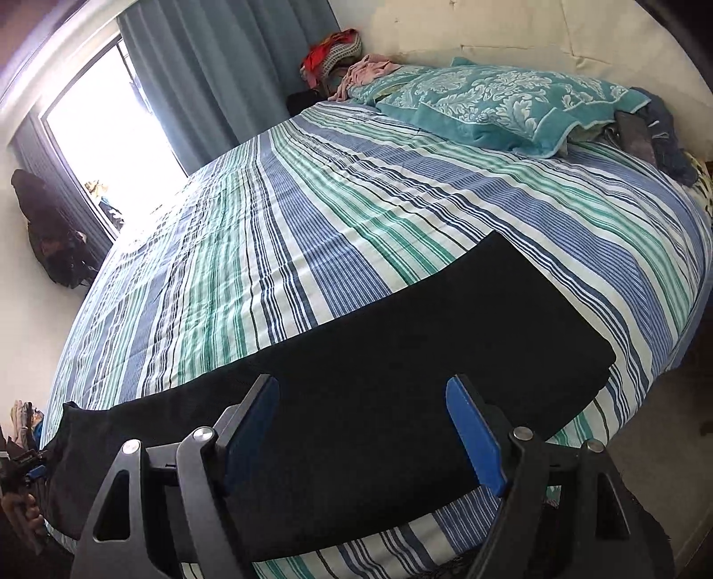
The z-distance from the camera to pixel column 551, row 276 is 18.5 cm.
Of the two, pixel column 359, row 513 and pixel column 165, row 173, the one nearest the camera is pixel column 359, row 513.
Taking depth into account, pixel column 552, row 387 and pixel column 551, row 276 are 9.7 cm apart.
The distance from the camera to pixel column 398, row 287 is 23.4 cm.
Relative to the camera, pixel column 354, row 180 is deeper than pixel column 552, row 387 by 29.7 cm.
